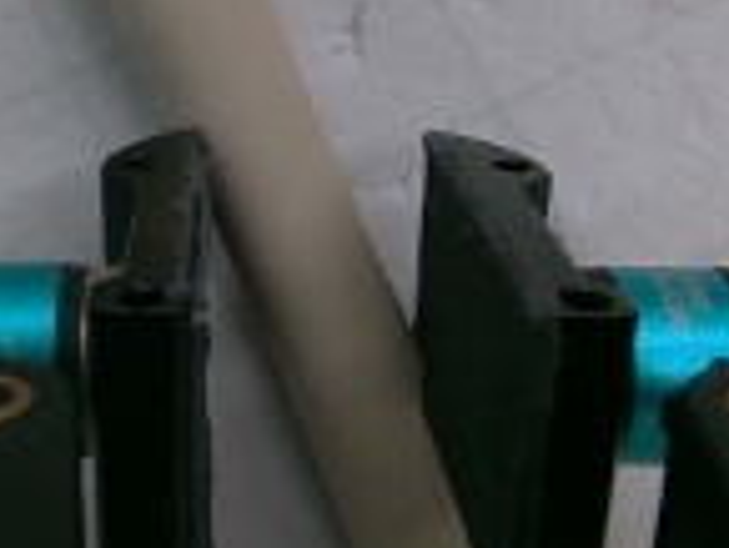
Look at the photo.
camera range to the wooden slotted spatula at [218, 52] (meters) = 0.095
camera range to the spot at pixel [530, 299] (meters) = 0.072
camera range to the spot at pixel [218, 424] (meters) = 0.104
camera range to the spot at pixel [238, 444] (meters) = 0.106
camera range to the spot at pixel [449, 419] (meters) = 0.087
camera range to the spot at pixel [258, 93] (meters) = 0.094
